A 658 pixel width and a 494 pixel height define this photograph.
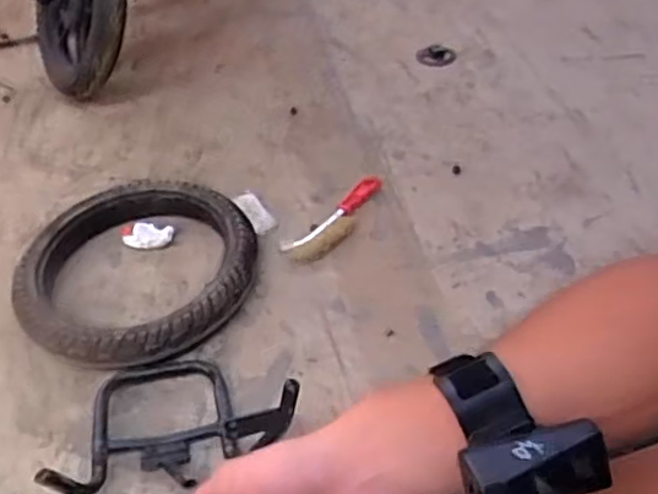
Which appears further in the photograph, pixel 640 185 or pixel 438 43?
pixel 438 43

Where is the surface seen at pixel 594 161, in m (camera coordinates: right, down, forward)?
(0.473, -0.153, 1.303)

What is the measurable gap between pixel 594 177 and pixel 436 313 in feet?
1.383

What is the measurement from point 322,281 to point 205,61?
874mm

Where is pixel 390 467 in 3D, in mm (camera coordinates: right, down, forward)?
(31, 110, 372)

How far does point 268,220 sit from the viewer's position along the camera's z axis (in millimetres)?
1223

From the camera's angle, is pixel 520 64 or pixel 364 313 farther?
pixel 520 64

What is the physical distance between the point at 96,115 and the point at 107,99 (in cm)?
3.9

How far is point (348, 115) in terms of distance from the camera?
141.9 cm

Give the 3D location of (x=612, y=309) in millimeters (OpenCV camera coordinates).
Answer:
(148, 33, 384)

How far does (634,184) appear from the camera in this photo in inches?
49.14

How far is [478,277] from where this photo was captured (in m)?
1.117

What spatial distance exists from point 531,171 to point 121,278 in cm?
71.6

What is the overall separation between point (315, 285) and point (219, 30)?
88.3 centimetres

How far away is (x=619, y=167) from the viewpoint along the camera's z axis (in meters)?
1.283

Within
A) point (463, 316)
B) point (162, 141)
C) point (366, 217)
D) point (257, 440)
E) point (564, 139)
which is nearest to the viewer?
point (257, 440)

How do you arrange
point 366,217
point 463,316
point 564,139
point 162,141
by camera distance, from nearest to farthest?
point 463,316 → point 366,217 → point 564,139 → point 162,141

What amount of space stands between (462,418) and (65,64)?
1451 millimetres

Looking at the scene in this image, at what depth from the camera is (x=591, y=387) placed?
387mm

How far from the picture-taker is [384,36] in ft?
5.514

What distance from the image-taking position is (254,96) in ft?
4.963

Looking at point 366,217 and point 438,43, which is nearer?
point 366,217

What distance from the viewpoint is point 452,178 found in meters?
1.292
